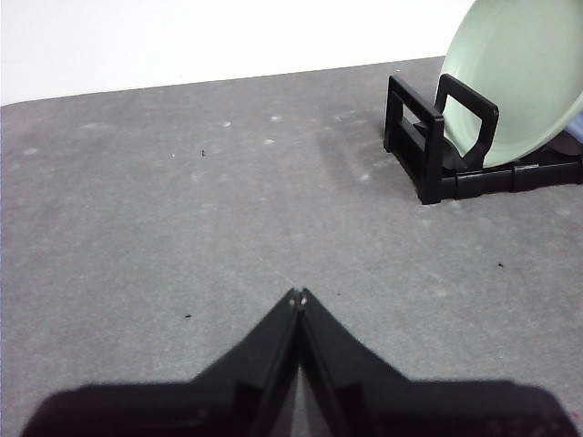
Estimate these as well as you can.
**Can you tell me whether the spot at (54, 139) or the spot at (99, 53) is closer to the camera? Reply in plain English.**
Between the spot at (54, 139) and the spot at (99, 53), the lens is nearest to the spot at (54, 139).

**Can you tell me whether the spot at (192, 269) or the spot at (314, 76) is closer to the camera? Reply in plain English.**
Between the spot at (192, 269) and the spot at (314, 76), the lens is nearest to the spot at (192, 269).

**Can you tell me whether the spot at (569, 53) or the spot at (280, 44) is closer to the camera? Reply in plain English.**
Between the spot at (569, 53) and the spot at (280, 44), the lens is nearest to the spot at (569, 53).

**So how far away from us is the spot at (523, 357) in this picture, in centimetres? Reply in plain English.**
The estimated depth of the spot at (523, 357) from the camera is 22.9cm.

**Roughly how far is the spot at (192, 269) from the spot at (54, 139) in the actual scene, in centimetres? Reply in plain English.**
Measured in 3D, the distance from the spot at (192, 269) to the spot at (54, 139) is 33.3cm.

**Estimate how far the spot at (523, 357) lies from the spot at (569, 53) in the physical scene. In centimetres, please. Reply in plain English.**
The distance from the spot at (569, 53) to the spot at (523, 357) is 24.2cm.

